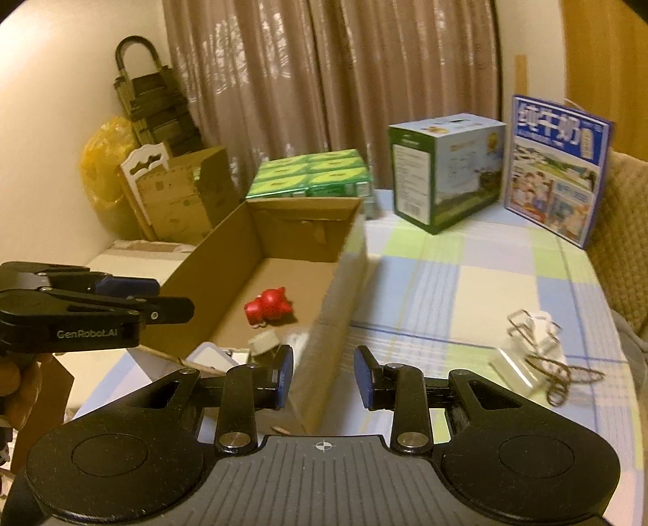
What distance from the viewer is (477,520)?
3.3 cm

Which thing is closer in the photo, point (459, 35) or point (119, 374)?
point (119, 374)

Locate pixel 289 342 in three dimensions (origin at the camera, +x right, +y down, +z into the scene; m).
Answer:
(-0.047, 0.086, 0.416)

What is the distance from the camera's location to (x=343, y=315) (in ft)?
1.22

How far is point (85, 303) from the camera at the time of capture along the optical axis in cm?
12.5

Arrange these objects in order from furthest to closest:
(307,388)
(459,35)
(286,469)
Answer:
(459,35)
(307,388)
(286,469)

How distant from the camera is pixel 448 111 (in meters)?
1.18

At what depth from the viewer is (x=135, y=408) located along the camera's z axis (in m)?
0.06

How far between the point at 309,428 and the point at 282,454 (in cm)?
25.3

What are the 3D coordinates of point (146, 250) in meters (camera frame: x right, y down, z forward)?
(-0.869, -0.146, 1.304)

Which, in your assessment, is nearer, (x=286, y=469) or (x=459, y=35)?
(x=286, y=469)

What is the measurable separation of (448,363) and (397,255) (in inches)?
9.59

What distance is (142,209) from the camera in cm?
126.9

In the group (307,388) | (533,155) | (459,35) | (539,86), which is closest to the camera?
(307,388)

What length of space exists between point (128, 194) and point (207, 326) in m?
1.20

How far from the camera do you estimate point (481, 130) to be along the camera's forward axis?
1.630 ft

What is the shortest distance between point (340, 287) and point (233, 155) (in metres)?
1.73

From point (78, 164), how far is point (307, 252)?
1512 millimetres

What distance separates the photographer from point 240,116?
1.57m

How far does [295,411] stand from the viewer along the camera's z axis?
222 mm

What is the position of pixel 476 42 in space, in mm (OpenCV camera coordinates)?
(708, -1100, 940)

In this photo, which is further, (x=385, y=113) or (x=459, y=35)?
(x=385, y=113)

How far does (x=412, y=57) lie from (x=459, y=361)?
1.37m
